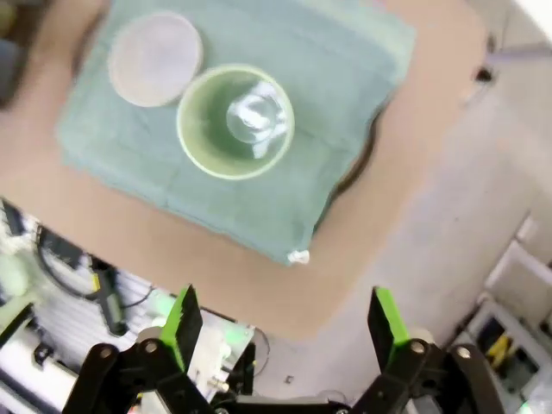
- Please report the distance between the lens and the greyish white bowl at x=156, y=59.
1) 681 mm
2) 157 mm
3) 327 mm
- 3
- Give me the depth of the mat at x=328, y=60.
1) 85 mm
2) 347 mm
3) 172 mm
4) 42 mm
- 2
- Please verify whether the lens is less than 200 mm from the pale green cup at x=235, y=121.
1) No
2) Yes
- 1
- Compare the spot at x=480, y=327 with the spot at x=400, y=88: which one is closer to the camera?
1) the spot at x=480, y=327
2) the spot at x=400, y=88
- 2
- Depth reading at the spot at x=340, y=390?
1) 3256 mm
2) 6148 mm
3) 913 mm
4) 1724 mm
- 4
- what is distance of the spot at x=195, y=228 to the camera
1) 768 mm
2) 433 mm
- 2
